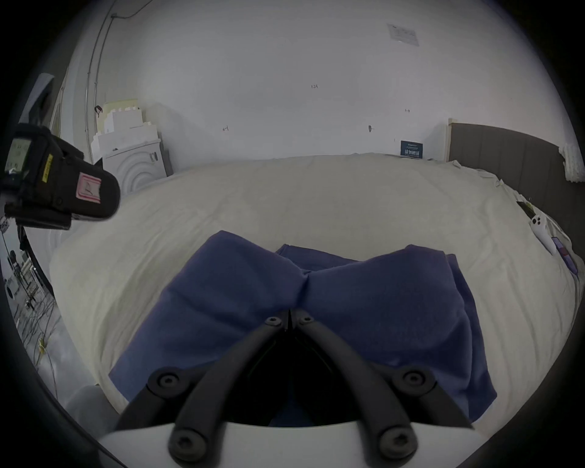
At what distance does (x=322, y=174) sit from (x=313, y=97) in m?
0.778

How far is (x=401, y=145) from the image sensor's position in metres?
0.902

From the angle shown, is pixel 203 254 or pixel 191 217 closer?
pixel 203 254

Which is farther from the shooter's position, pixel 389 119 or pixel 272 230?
pixel 389 119

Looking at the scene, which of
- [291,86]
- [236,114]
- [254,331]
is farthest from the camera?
[236,114]

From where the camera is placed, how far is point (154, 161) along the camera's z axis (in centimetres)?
98.7

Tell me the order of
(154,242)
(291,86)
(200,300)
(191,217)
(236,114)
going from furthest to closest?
(236,114)
(291,86)
(191,217)
(154,242)
(200,300)

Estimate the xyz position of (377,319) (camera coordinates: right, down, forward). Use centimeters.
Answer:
(5.1, 5.1, 8.9)

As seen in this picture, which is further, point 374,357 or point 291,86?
point 291,86

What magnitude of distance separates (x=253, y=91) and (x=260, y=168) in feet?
2.354

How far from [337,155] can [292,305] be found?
928 mm

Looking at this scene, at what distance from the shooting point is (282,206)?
29.5 cm

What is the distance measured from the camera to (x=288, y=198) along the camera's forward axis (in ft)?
1.055

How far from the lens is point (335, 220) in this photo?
242 millimetres

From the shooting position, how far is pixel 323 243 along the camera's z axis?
7.85 inches

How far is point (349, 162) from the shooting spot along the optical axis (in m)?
0.640

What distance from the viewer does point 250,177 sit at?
50.1 centimetres

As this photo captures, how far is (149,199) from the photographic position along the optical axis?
0.501 m

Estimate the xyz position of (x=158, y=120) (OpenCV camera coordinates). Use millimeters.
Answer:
(-1189, -1009, 1002)

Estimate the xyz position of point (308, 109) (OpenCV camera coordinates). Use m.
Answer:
(0.099, -0.782, 0.899)

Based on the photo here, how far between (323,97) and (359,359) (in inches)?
47.36

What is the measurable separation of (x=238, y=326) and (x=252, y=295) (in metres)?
0.023
